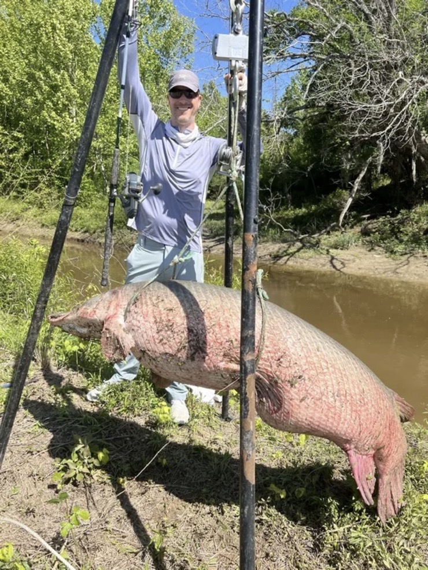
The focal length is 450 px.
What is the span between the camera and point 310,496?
261cm

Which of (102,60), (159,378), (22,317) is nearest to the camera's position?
(102,60)

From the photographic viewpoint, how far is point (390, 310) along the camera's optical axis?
7332mm

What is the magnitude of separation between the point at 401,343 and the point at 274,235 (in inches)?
246

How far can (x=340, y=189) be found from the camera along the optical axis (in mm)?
14695

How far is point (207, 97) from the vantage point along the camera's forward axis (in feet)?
29.1

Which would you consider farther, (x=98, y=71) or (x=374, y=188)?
(x=374, y=188)

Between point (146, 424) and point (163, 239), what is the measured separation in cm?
133

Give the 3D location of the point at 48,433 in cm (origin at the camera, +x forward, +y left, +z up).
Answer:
(300, 109, -98)

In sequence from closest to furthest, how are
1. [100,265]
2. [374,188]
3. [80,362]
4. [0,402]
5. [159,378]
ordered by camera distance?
[159,378] → [0,402] → [80,362] → [100,265] → [374,188]

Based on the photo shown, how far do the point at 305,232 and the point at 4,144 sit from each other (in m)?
8.98

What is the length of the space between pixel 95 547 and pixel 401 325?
5.62 metres

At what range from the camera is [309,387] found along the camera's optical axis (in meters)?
2.01

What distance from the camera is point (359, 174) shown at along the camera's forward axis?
11117mm

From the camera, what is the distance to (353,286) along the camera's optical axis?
8672 millimetres

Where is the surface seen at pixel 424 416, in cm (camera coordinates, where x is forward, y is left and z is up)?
(432, -200, -125)

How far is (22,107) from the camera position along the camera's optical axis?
17.1 metres

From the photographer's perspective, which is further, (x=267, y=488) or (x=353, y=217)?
(x=353, y=217)

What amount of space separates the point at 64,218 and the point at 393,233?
10244mm

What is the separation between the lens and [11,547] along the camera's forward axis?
1.92 m

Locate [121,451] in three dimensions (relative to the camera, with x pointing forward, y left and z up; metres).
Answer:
(2.93, 0.60, -1.07)

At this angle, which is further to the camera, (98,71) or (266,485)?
(266,485)

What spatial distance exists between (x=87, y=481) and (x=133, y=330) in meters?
1.12
